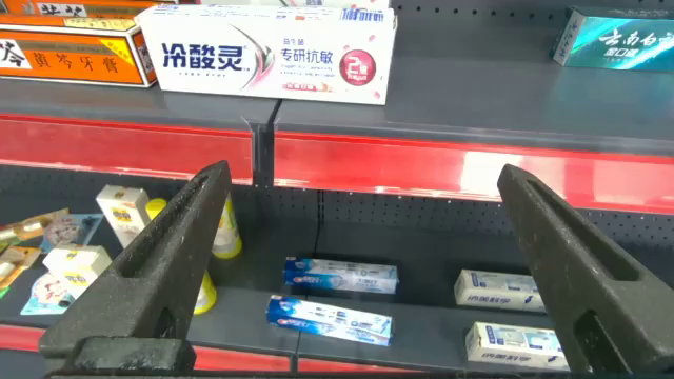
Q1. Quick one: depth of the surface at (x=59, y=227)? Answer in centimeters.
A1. About 74.3 centimeters.

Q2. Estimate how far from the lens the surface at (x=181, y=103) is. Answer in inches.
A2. About 11.1 inches.

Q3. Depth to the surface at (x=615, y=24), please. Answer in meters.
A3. About 0.328 meters.

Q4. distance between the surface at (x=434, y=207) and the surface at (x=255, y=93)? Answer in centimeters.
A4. About 53.0 centimeters.

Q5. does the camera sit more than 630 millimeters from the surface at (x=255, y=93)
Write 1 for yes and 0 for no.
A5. 0

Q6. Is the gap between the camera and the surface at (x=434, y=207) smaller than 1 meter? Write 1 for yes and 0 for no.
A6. 1

